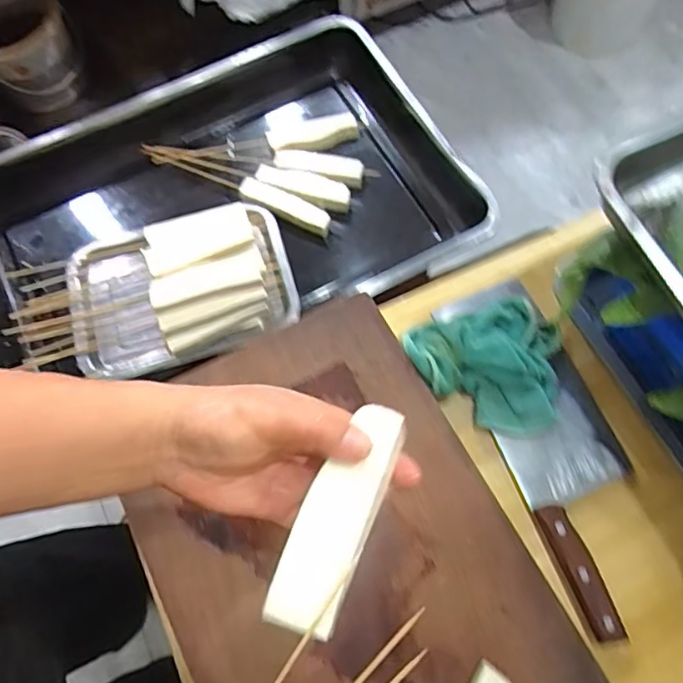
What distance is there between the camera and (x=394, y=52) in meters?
1.749

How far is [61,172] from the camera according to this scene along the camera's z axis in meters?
0.772

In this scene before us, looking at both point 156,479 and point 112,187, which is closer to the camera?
point 156,479

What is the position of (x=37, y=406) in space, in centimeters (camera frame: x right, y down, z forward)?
(-16.7, 3.6, 32.5)

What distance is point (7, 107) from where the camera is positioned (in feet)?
4.611

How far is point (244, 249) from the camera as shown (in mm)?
657

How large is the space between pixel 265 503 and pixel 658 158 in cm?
39.8

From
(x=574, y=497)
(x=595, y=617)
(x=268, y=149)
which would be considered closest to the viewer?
(x=595, y=617)

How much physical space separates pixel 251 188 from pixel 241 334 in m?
0.202

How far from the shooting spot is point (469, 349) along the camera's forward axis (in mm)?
562

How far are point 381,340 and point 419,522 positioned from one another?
0.585 feet

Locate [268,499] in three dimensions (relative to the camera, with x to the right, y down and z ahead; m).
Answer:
(-0.047, 0.101, 0.371)

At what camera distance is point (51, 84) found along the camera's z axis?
1.394m

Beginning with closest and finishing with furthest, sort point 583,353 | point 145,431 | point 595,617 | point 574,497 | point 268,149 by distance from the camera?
1. point 145,431
2. point 595,617
3. point 574,497
4. point 583,353
5. point 268,149

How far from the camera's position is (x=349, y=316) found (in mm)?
595

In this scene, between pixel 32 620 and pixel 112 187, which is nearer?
pixel 32 620

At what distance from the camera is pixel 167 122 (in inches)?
31.16

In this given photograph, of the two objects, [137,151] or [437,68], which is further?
[437,68]

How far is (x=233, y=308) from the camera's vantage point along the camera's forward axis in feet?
2.120

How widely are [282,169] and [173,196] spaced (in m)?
0.145

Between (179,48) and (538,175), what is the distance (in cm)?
95.3

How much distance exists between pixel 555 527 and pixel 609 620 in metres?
0.085

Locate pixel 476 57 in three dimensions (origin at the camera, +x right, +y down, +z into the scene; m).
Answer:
(0.401, -0.840, 1.706)
